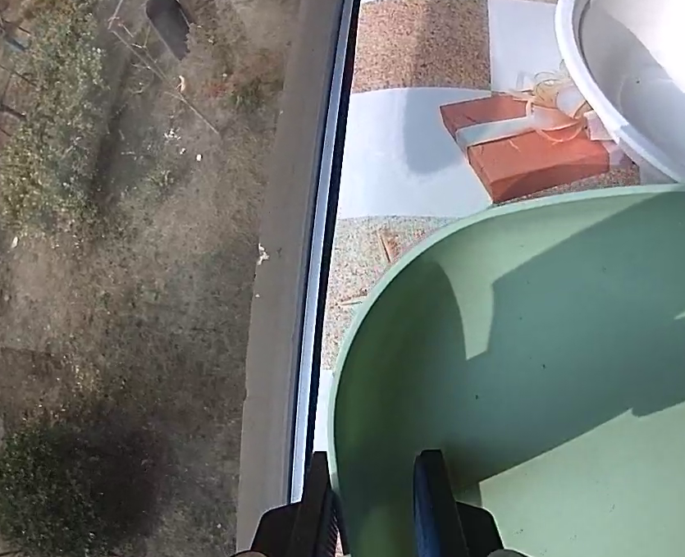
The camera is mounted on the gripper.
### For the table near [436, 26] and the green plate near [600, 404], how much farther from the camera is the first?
Just about 105 millimeters.

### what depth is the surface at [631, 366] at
Somewhere near 113 millimeters.

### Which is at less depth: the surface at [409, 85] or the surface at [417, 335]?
The surface at [417, 335].

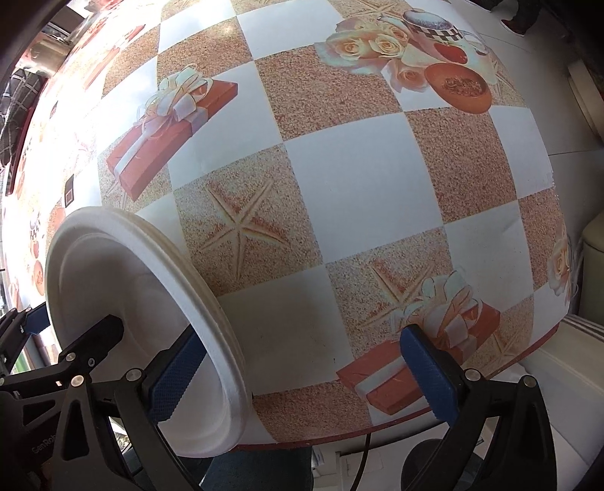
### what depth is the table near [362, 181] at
Somewhere near 105 millimeters.

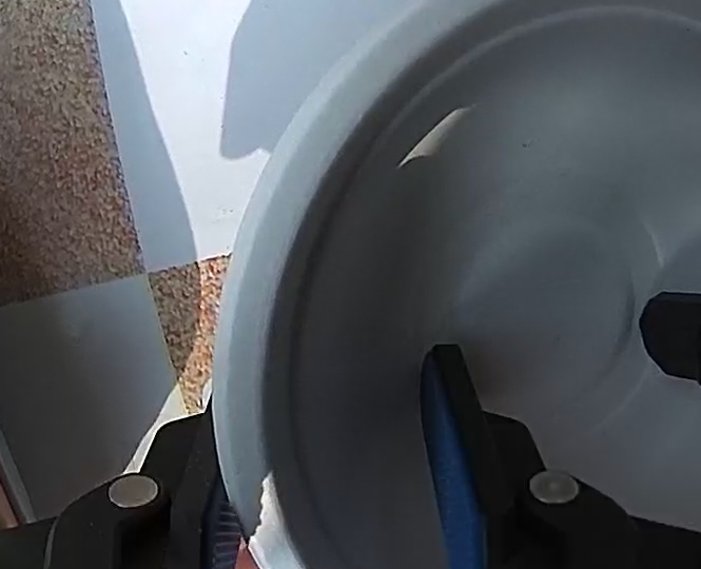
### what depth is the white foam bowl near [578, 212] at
Somewhere near 117 millimeters.

